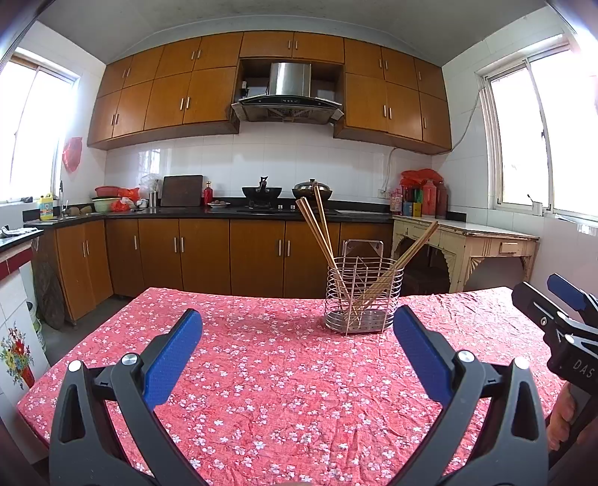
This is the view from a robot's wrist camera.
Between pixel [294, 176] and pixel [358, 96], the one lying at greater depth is pixel [294, 176].
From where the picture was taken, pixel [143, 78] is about 135 cm away.
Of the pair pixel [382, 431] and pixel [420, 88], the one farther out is pixel [420, 88].
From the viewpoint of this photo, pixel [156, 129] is 149 cm away.
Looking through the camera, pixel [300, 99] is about 148 cm away.
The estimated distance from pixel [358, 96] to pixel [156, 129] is 170 cm.
